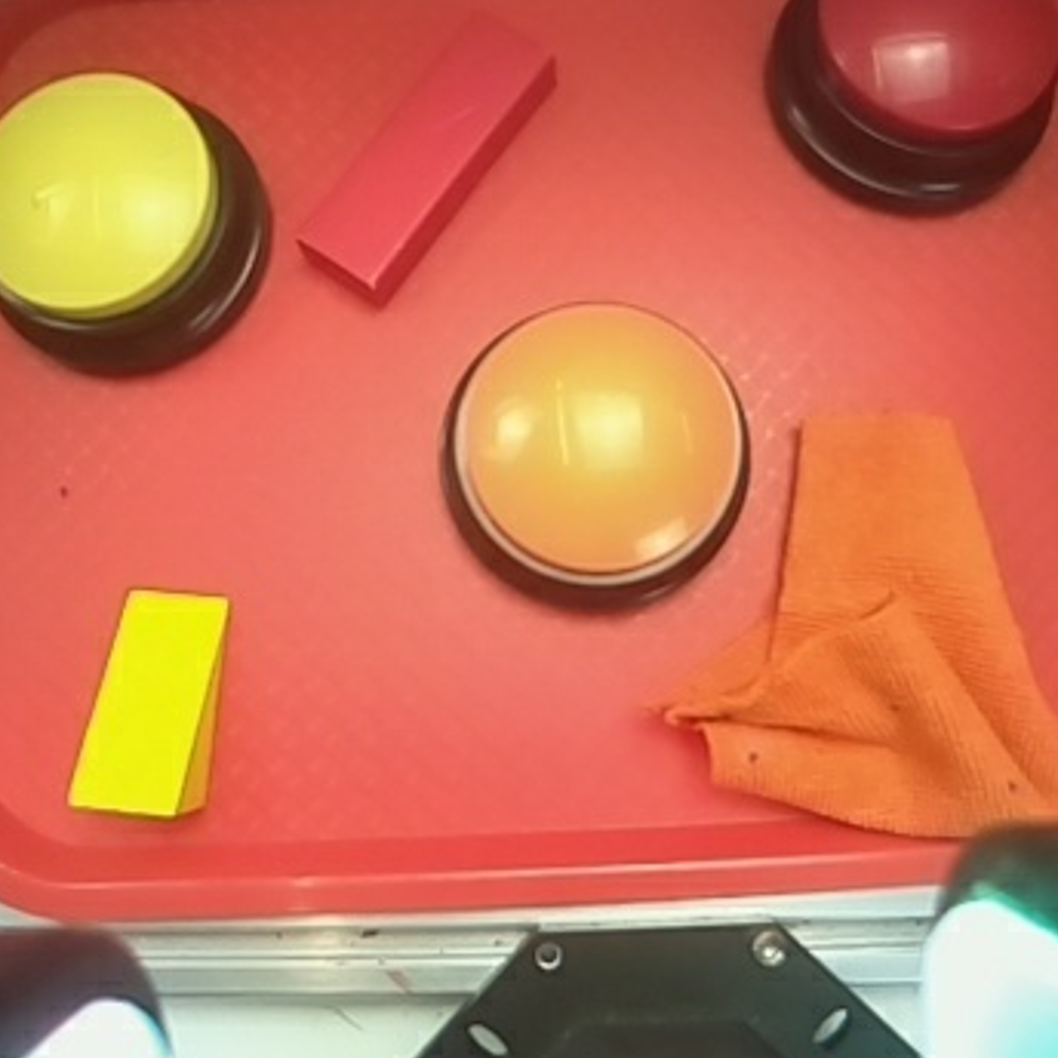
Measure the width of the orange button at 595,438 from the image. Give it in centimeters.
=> 8.4cm
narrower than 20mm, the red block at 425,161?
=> nope
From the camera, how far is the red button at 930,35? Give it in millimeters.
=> 278mm
